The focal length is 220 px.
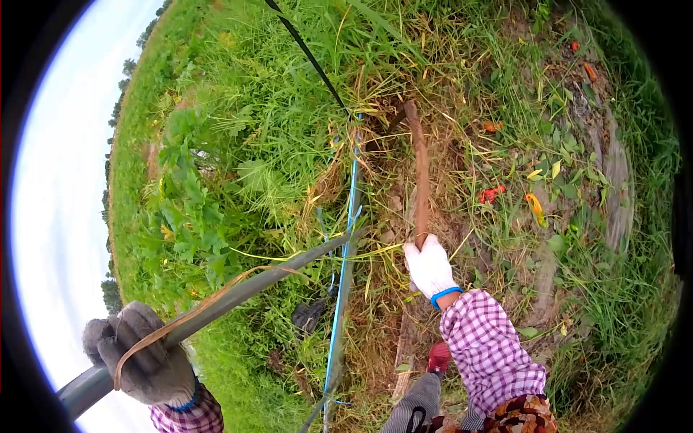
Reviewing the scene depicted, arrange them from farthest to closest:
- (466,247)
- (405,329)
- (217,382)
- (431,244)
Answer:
(217,382)
(405,329)
(466,247)
(431,244)

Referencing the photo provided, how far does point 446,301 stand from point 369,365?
2.755 feet

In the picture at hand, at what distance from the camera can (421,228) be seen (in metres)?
0.388

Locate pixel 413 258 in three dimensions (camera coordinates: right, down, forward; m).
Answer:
(0.108, 0.059, 0.364)

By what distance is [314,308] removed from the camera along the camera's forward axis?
0.909 meters

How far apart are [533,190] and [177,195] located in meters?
1.454

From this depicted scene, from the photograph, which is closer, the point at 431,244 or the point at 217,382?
the point at 431,244

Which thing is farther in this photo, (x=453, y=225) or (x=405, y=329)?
(x=405, y=329)

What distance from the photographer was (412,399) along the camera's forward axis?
544 mm

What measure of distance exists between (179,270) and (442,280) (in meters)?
1.359

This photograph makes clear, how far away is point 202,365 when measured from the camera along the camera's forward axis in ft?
4.367

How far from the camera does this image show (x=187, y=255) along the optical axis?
2.619 ft

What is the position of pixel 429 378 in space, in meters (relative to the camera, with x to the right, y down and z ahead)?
(0.309, 0.600, 0.669)

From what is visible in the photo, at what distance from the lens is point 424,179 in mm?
424

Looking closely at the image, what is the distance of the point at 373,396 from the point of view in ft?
2.919

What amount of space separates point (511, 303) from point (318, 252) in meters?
0.760

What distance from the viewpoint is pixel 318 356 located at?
3.189ft

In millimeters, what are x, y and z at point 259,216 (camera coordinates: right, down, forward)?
(-484, -40, 1116)

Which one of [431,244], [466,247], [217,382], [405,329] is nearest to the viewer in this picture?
[431,244]

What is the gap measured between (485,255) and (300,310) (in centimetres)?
87.8

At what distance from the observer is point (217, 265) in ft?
2.694

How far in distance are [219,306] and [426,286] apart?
0.293 m
